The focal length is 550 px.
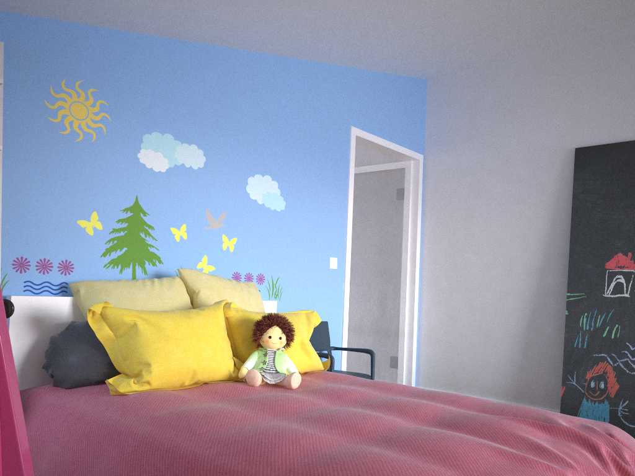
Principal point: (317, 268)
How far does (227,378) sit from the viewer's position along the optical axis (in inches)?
92.9

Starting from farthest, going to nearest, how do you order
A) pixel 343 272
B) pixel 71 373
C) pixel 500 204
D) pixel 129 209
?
1. pixel 500 204
2. pixel 343 272
3. pixel 129 209
4. pixel 71 373

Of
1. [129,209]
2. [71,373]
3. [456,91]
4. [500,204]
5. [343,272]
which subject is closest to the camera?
[71,373]

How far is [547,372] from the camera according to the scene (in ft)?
13.5

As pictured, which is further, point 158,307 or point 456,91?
point 456,91

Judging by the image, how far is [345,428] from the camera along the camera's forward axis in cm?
169

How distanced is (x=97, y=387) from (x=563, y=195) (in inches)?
137

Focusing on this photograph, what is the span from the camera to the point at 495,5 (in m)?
3.01

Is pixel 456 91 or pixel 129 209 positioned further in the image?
pixel 456 91

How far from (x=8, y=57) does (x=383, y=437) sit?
2.20 metres

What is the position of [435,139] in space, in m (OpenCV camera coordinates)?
(1.04, -1.14, 4.86)

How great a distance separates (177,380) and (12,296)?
80 centimetres

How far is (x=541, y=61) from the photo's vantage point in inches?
168

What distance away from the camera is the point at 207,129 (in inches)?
124

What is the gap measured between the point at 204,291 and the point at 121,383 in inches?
29.5

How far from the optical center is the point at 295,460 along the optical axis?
4.58 ft

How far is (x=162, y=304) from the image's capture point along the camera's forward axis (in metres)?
2.53

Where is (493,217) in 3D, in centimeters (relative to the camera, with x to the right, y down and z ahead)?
(143, -41, 446)

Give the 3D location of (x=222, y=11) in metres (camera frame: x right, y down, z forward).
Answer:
(-0.45, -1.23, 2.64)

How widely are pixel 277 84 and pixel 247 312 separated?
5.56ft

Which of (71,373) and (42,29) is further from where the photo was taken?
(42,29)

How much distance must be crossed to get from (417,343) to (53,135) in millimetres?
3384

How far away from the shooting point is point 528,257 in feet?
13.9
